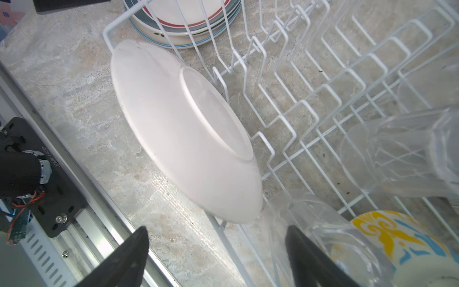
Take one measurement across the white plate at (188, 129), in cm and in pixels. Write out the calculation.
True size ~ 15.1 cm
Edges: (118, 44), (258, 214)
Size in the image = sqrt((258 - 118)**2 + (214 - 44)**2) = 220 px
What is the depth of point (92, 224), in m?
0.251
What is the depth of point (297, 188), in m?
0.225
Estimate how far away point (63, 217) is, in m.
0.246
